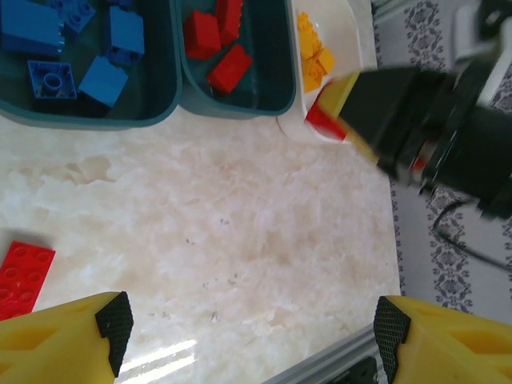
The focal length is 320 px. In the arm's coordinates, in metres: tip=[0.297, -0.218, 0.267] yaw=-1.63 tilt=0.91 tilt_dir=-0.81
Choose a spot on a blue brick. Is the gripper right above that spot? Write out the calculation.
Blue brick: pixel (52, 82)
Going straight down, the gripper lands at: (67, 264)
Gap right in the picture ≈ -0.030 m
Gap up in the picture ≈ 0.156 m
Picture right, in the arm's axes = (cos(yaw), sin(yaw)) = (cos(-1.63), sin(-1.63)) = (-0.059, -0.998)
Picture up, in the arm's axes = (-sin(yaw), cos(yaw)) = (0.998, -0.059)
Move = gap right · picture right + gap up · picture up = -0.030 · (-0.059, -0.998) + 0.156 · (0.998, -0.059) = (0.157, 0.021) m
Goal = tip + move = (0.297, -0.218) + (0.157, 0.021) = (0.454, -0.197) m
Distance to move = √(0.157² + 0.021²) = 0.158 m
Lined up (within 0.02 m)? 0.158 ≥ 0.02, so no
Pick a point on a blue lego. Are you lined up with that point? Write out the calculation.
Blue lego: pixel (123, 48)
Going straight down, the gripper lands at: (67, 264)
Gap right in the picture ≈ 0.021 m
Gap up in the picture ≈ 0.203 m
Picture right, in the arm's axes = (cos(yaw), sin(yaw)) = (cos(-1.63), sin(-1.63)) = (-0.059, -0.998)
Picture up, in the arm's axes = (-sin(yaw), cos(yaw)) = (0.998, -0.059)
Move = gap right · picture right + gap up · picture up = 0.021 · (-0.059, -0.998) + 0.203 · (0.998, -0.059) = (0.201, -0.033) m
Goal = tip + move = (0.297, -0.218) + (0.201, -0.033) = (0.498, -0.251) m
Distance to move = √(0.201² + (-0.033)²) = 0.204 m
Lined up (within 0.02 m)? 0.204 ≥ 0.02, so no
